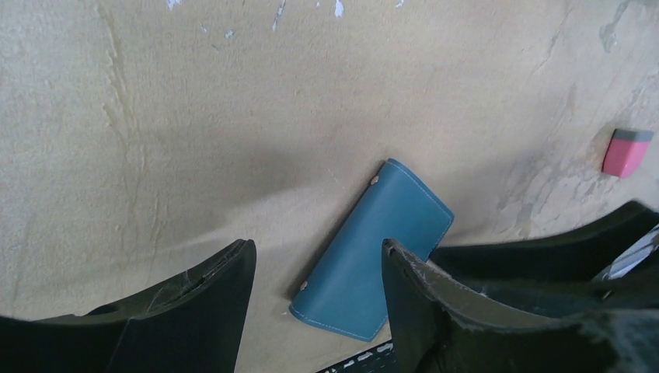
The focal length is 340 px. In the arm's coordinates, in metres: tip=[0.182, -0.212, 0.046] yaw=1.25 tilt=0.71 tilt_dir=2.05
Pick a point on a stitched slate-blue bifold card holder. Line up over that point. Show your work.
Stitched slate-blue bifold card holder: at (399, 213)
Where the gripper would land: (283, 216)
Gap right in the image ≈ 0.066 m
Gap up in the image ≈ -0.006 m
Image right, in the arm's axes = (cos(yaw), sin(yaw)) = (cos(1.25), sin(1.25)) = (0.315, 0.949)
Image up, in the arm's axes = (-sin(yaw), cos(yaw)) = (-0.949, 0.315)
Move = gap right * image right + gap up * image up = 0.066 * (0.315, 0.949) + (-0.006) * (-0.949, 0.315) = (0.026, 0.061) m
Target = tip + move = (0.182, -0.212) + (0.026, 0.061) = (0.208, -0.151) m
Length of the move = sqrt(0.026^2 + 0.061^2) = 0.066 m
Lined up to begin with (within 0.02 m)? 0.066 >= 0.02, so no
